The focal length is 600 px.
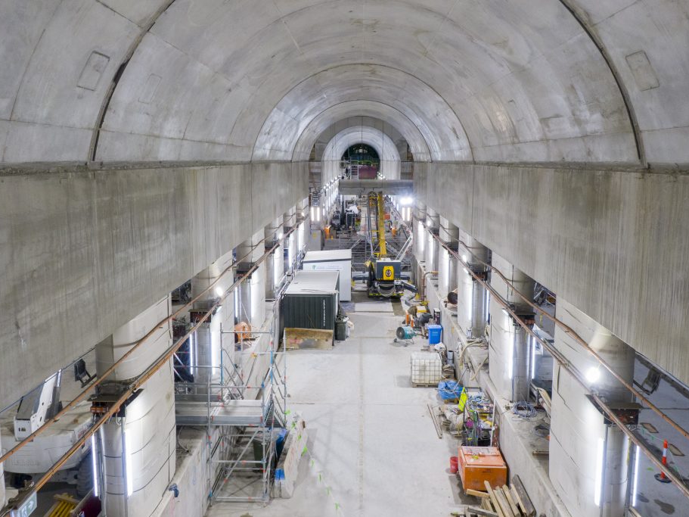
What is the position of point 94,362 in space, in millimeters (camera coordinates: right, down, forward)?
(-5829, 2414, 14055)

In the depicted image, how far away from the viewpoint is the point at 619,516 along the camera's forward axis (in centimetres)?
806

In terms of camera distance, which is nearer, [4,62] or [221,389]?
[4,62]

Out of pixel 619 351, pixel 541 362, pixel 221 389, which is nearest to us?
pixel 619 351

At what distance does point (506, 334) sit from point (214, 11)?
9214 mm

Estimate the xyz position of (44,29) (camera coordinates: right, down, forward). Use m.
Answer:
(-2.10, -1.60, 4.23)

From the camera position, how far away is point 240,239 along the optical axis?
12.4 meters

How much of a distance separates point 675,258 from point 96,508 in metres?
8.16

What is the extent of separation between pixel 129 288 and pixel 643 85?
5.35 m

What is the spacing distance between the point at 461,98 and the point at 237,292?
8375mm

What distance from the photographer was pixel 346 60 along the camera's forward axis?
41.0 ft

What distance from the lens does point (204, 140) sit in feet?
30.5

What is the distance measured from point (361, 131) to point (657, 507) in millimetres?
32787

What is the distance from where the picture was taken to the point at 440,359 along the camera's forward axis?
16728 mm

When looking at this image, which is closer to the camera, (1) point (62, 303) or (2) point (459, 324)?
(1) point (62, 303)

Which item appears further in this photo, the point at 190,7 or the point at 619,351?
the point at 619,351

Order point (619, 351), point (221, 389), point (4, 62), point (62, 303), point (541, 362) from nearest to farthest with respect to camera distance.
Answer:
point (4, 62) → point (62, 303) → point (619, 351) → point (221, 389) → point (541, 362)

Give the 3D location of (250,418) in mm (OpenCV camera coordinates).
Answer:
(-1719, 2928, 11007)

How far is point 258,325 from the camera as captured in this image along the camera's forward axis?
691 inches

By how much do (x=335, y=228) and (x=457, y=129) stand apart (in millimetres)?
30589

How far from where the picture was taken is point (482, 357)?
15436 mm

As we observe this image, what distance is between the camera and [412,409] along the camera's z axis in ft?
50.0

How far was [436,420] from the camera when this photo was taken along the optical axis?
1442 centimetres
